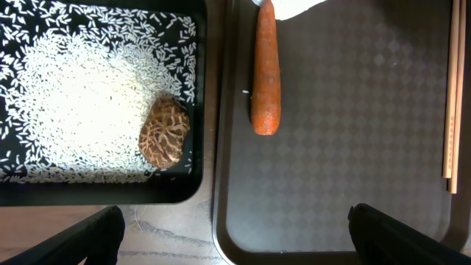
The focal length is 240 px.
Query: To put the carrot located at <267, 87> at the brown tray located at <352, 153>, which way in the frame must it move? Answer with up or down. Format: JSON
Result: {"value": "down"}
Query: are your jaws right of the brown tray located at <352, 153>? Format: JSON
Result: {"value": false}
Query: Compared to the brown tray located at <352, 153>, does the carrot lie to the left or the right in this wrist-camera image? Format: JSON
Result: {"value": "left"}
